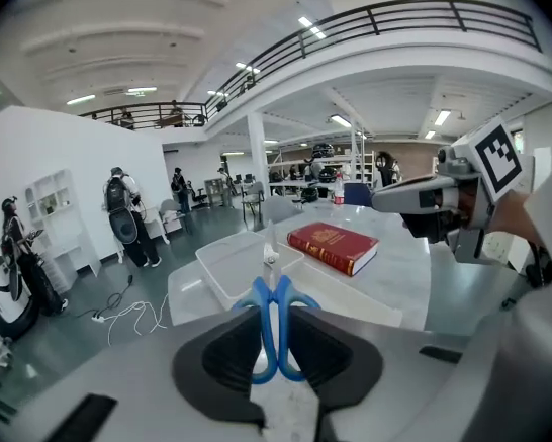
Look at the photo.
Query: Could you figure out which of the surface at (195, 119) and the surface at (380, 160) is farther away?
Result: surface at (195, 119)
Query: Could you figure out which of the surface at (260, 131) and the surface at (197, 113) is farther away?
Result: surface at (197, 113)
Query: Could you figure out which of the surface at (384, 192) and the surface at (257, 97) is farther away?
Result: surface at (257, 97)
